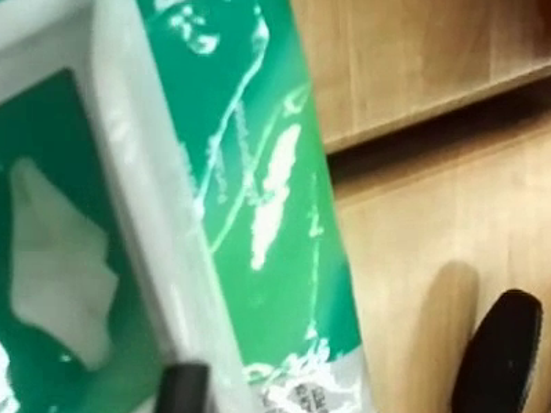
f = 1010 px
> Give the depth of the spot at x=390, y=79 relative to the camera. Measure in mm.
289
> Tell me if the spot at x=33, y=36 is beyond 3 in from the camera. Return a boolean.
true
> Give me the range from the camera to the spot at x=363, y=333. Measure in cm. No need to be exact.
31
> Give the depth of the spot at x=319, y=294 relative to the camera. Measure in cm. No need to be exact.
25
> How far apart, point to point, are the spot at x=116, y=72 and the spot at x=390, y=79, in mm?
123
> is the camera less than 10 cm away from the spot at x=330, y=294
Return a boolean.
false
